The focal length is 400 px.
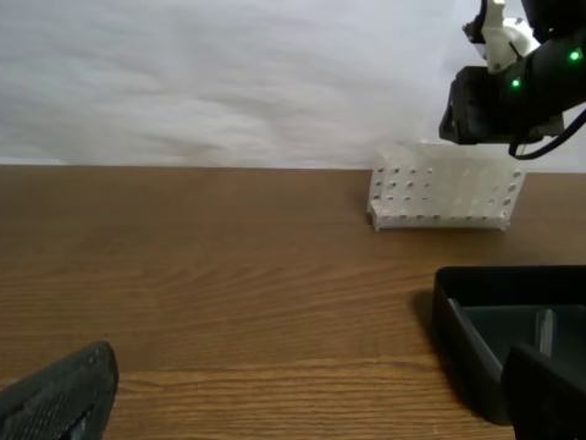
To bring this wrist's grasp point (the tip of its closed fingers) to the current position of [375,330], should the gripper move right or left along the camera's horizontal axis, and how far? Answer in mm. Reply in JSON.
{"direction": "right", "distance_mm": 68}

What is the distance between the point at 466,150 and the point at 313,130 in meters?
0.23

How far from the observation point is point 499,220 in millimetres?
499

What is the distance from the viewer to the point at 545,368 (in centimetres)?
7.9

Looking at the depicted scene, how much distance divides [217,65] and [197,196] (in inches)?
7.32

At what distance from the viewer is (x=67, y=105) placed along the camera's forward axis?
0.57 meters

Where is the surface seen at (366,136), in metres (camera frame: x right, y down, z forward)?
(0.118, -0.133, 0.625)

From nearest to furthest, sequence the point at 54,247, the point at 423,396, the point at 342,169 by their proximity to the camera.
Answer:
the point at 423,396 → the point at 54,247 → the point at 342,169

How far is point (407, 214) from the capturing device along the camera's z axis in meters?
0.48

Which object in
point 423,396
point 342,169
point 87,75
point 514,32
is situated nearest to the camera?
point 423,396

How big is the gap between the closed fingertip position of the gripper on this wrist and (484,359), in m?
0.23

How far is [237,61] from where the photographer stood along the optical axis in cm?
55.6

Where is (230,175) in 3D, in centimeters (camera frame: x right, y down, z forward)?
(-9.4, -6.8, 60.5)

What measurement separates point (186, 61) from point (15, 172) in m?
0.29

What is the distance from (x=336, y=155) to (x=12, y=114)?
47.5 cm

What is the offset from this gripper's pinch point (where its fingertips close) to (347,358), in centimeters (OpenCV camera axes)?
(4.0, 7.4, 21.5)

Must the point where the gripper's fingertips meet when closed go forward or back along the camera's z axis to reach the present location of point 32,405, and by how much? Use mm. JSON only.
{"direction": "back", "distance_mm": 24}

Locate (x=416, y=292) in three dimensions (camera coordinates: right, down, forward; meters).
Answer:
(0.124, 0.072, 0.388)

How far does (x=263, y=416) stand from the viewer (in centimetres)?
26.8

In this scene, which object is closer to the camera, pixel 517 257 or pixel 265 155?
pixel 517 257

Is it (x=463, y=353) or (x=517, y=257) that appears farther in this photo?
(x=517, y=257)

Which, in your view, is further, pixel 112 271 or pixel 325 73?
pixel 325 73

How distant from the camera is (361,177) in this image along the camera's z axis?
2.038 feet

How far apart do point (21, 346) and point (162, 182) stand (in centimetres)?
30.3

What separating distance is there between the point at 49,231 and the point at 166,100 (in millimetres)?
241

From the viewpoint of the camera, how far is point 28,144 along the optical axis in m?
0.59

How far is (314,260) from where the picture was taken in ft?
1.40
